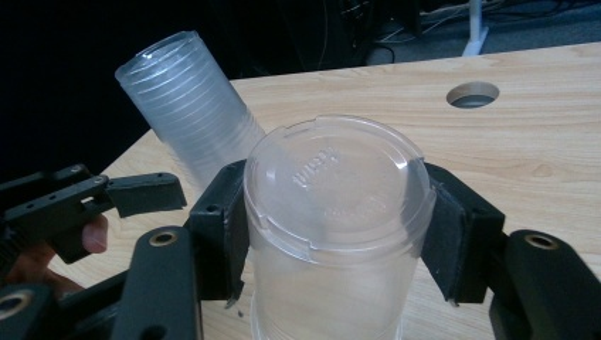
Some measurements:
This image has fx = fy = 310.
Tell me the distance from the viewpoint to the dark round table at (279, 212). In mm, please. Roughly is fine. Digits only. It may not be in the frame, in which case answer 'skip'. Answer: skip
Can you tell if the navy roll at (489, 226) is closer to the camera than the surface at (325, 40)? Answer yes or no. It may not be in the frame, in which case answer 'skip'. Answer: skip
